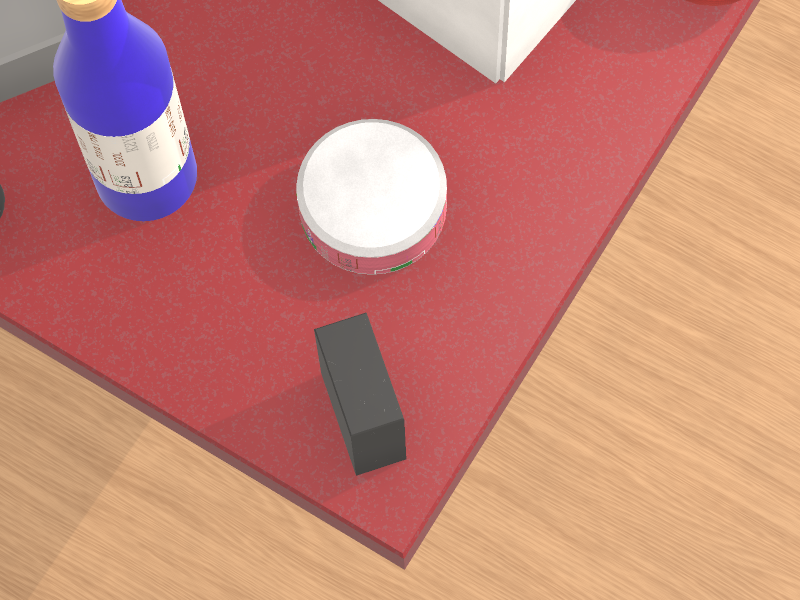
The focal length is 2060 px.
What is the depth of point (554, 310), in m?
1.17
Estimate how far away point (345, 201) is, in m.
1.15
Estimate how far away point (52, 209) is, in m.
1.19
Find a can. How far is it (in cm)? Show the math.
Position in the image: (372, 196)
Endpoints: (371, 119), (371, 274)
Size in pixels = 274 - 119 = 155 px
Actual size ≈ 8.8 cm
Distance from the camera = focal length × actual size / size in pixels = 2060 × 8.8 / 155 = 117.0 cm
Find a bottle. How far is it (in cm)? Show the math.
Position in the image: (124, 109)
Endpoints: (70, 119), (176, 91)
Size in pixels = √((176 - 70)² + (119 - 91)²) = 110 px
Actual size ≈ 5.8 cm
Distance from the camera = focal length × actual size / size in pixels = 2060 × 5.8 / 110 = 108.6 cm
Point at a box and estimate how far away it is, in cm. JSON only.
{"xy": [361, 393], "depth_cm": 107.2}
